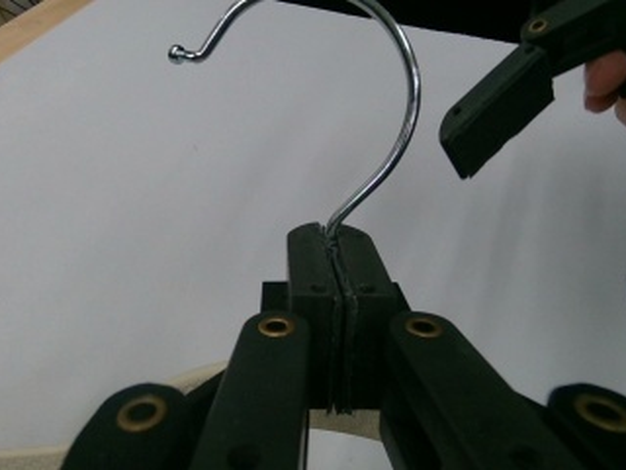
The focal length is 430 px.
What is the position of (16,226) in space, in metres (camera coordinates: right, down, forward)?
(-0.182, -0.005, 0.246)

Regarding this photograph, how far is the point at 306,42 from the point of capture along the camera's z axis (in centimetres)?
36.5

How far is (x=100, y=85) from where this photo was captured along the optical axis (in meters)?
0.330

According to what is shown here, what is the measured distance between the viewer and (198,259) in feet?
0.769

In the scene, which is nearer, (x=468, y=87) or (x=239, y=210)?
(x=239, y=210)

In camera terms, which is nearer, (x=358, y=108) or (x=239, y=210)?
(x=239, y=210)

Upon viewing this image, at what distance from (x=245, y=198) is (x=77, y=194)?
0.110 meters

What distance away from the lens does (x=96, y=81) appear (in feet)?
1.091

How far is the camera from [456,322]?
21.5 centimetres

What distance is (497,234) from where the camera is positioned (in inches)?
9.72

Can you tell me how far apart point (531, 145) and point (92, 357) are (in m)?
0.291

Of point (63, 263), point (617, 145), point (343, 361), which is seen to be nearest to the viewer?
point (343, 361)

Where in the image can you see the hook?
[415, 89]

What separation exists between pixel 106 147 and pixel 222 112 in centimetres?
8.6

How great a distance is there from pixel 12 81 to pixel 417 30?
34.6 centimetres

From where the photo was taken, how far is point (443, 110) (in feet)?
1.017

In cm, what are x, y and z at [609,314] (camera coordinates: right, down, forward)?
(14.5, 3.9, 21.9)

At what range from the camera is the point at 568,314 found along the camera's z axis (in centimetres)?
21.9
